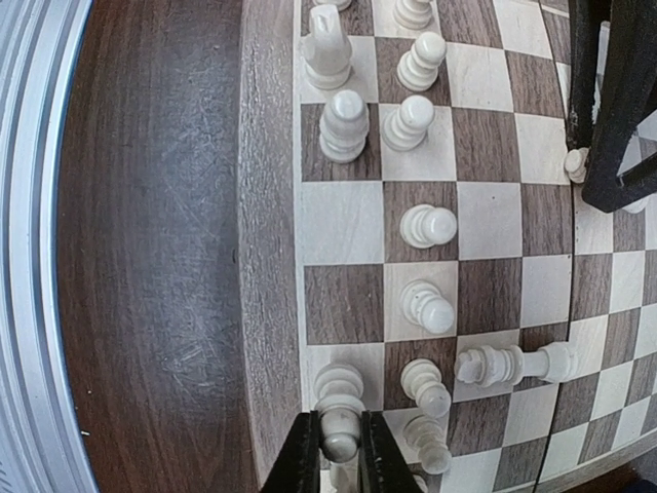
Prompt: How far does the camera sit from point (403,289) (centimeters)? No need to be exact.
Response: Approximately 13 centimeters

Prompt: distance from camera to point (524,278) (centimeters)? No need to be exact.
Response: Approximately 13 centimeters

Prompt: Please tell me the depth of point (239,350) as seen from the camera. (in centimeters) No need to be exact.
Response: Approximately 15 centimeters

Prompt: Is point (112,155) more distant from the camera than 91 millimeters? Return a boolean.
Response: True

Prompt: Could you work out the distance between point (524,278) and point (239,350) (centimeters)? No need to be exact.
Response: Approximately 13 centimeters

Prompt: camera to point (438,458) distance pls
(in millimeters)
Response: Approximately 106 millimeters

